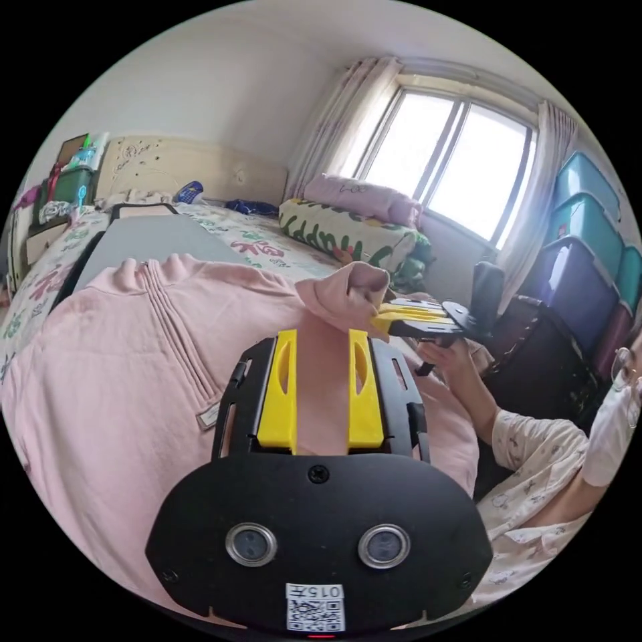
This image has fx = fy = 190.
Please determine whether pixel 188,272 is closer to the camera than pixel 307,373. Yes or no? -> No.
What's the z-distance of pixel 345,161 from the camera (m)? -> Pixel 345,161 lies at roughly 1.491 meters from the camera.
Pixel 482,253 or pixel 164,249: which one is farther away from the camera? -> Between pixel 482,253 and pixel 164,249, the one lying at greater depth is pixel 482,253.
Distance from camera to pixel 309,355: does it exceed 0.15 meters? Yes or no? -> Yes.
